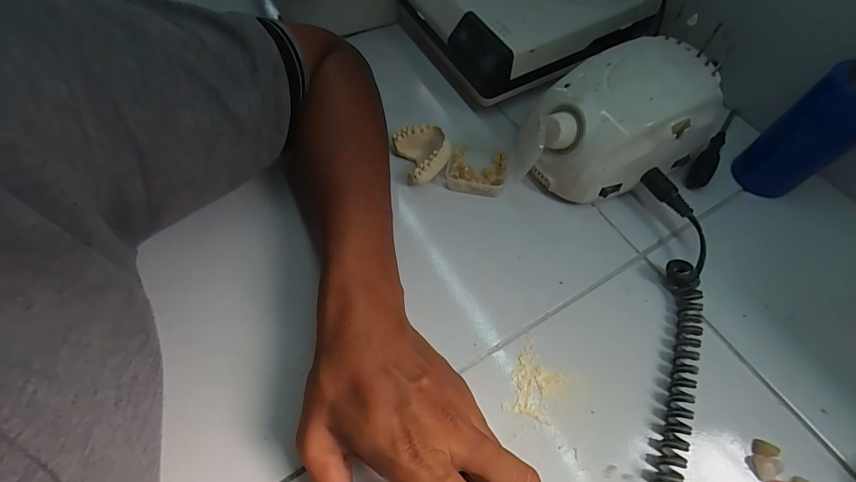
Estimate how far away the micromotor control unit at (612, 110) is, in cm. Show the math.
Edge pixels: (523, 162), (718, 72)
True size: about 18.2 cm
Apparent size = sqrt((718 - 523)^2 + (162 - 72)^2) = 215 px
Focal length: about 360 px
Depth = focal length * true size / apparent size = 360 * 18.2 / 215 = 30.5 cm
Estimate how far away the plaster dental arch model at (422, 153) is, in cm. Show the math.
Edge pixels: (405, 127), (430, 180)
True size: about 5.5 cm
Apparent size = sqrt((430 - 405)^2 + (180 - 127)^2) = 59 px
Depth = focal length * true size / apparent size = 360 * 5.5 / 59 = 33.6 cm
